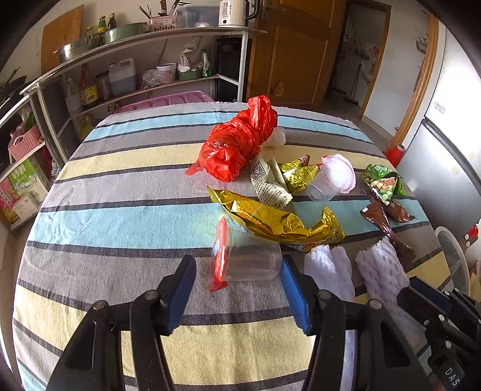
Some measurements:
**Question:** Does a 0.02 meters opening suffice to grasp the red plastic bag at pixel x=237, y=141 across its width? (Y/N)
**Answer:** N

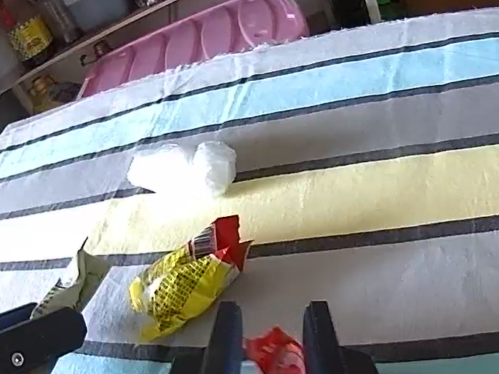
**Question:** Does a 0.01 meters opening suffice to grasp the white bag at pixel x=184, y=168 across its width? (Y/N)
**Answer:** N

